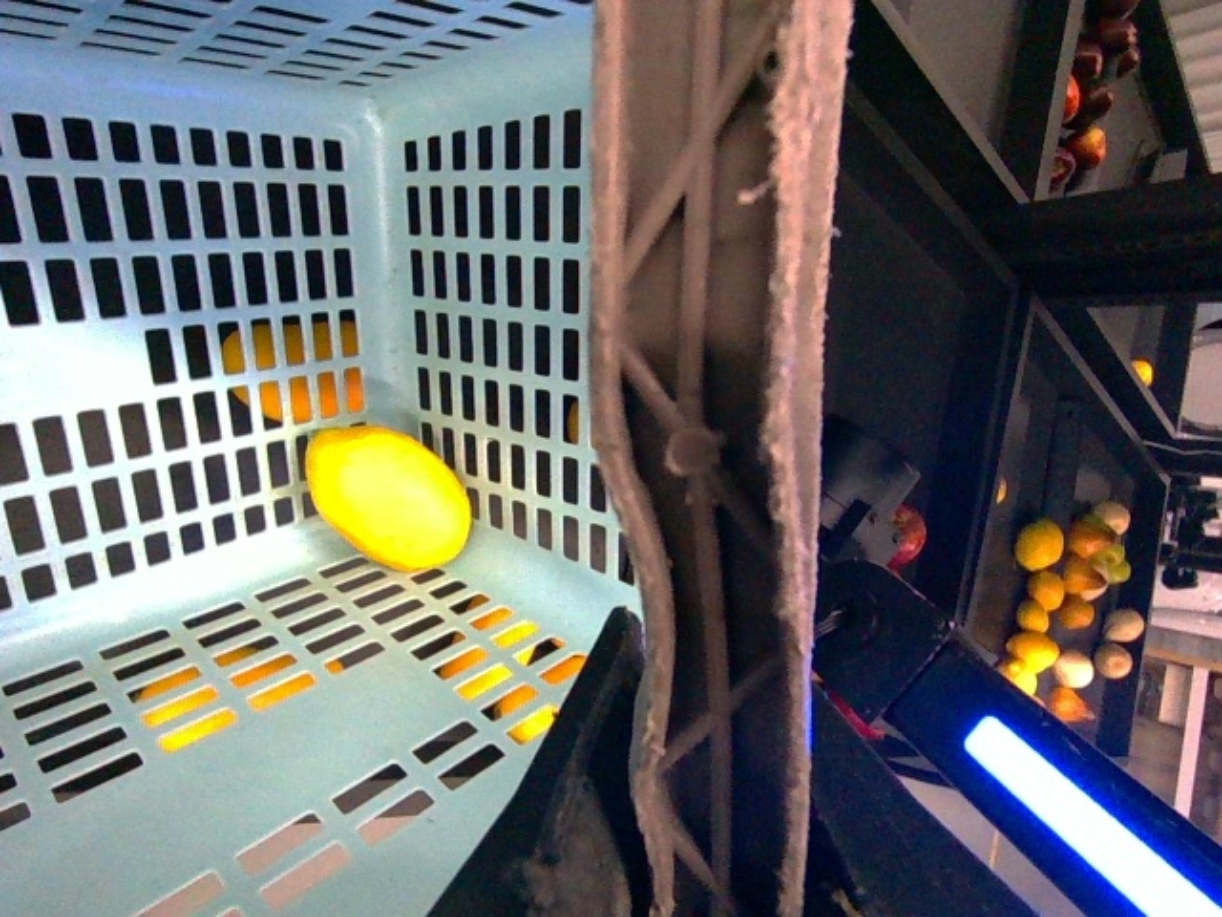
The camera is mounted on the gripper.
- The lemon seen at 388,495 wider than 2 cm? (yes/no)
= yes
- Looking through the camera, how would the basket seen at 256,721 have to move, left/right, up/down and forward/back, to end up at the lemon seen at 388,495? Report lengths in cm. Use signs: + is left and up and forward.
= (-2.7, 7.4, 6.4)
